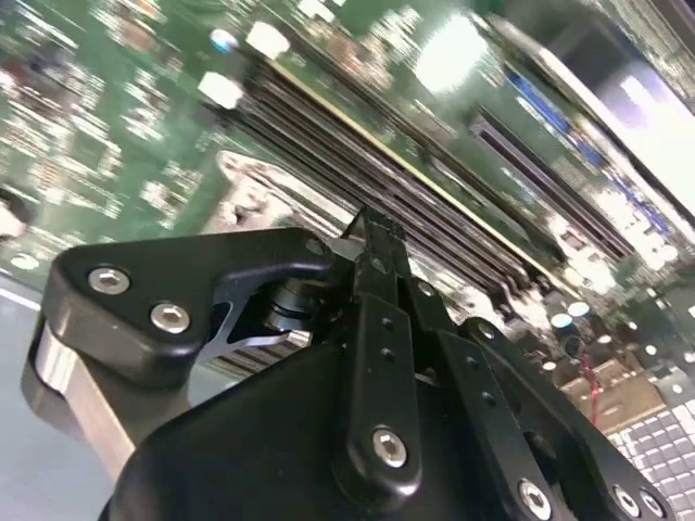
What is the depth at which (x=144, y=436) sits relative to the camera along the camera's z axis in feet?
0.210

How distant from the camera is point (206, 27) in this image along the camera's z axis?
136 millimetres

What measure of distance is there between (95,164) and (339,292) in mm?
118

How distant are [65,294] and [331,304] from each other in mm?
64

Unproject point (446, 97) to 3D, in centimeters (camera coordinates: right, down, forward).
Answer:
(3.5, -5.5, 14.7)

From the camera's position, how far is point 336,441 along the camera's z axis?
67 mm

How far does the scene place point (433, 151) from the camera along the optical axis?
15.9 cm

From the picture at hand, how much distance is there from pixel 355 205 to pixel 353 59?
0.055 metres

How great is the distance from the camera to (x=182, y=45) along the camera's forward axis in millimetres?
139

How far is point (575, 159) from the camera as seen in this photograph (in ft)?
0.525

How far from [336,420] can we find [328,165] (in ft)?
0.362

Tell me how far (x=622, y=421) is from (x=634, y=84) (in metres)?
0.188

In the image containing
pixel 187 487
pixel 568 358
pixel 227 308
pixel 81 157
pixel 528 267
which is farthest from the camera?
pixel 568 358

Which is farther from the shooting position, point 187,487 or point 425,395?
point 425,395

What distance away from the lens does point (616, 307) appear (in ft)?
0.678

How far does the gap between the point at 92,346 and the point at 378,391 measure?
4.8 cm

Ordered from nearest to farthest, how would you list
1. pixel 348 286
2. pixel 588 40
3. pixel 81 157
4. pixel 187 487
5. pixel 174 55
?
pixel 187 487 < pixel 588 40 < pixel 348 286 < pixel 174 55 < pixel 81 157

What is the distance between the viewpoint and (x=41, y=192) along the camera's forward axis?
0.575ft

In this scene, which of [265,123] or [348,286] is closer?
[348,286]

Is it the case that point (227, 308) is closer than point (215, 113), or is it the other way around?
point (227, 308)

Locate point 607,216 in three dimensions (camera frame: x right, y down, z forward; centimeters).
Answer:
(10.7, -1.7, 17.4)

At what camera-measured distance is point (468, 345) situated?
0.334 ft

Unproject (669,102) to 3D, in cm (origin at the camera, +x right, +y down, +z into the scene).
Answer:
(5.9, -2.8, 7.8)
